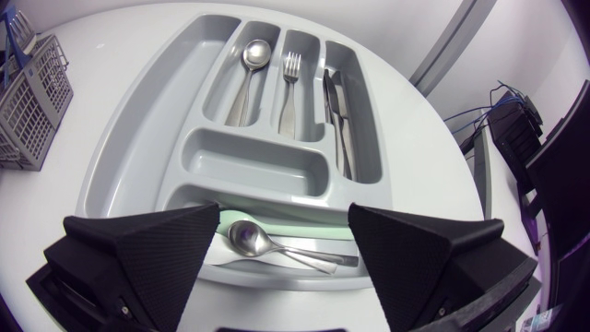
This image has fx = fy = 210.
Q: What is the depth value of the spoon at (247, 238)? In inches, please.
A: 6.1 in
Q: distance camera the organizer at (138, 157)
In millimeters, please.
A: 180 mm
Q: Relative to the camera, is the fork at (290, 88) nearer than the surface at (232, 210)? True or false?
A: False
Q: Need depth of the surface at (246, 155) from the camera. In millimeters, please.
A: 193 mm
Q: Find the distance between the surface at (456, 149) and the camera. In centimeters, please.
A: 35.9 cm
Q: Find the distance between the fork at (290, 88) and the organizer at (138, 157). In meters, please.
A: 0.215 m
